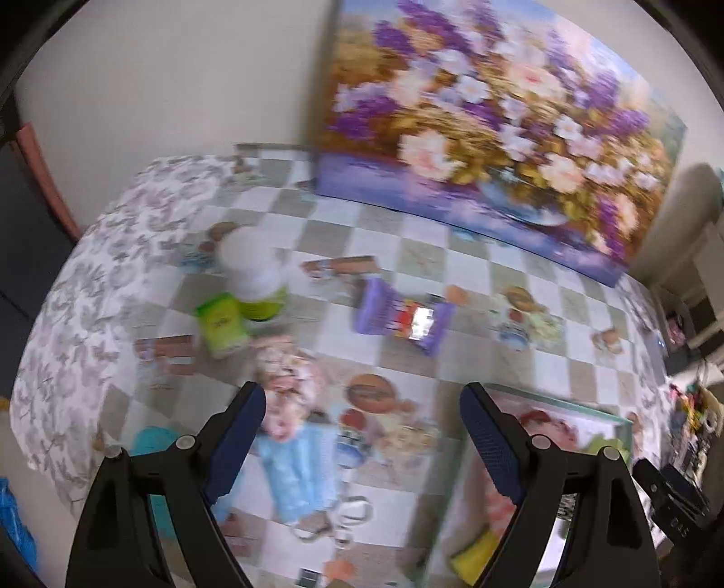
### Give a pixel on the purple packet, and its distance along the optical axis in cm. Not visible? Then just say "None".
(402, 318), 27 cm

### How far is pixel (184, 445) located from pixel (588, 225)? In cm, please. Roughly is fine.
53 cm

### I want to know how far the table at (452, 253) is from the camera. In cm, please. Roughly is fine. Not visible? Then just say "None".
36 cm

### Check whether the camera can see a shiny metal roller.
no

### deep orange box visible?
no

### Find the blue face mask. Give the pixel, then the depth in cm. Not visible? Then just say "None".
(296, 475), 21 cm

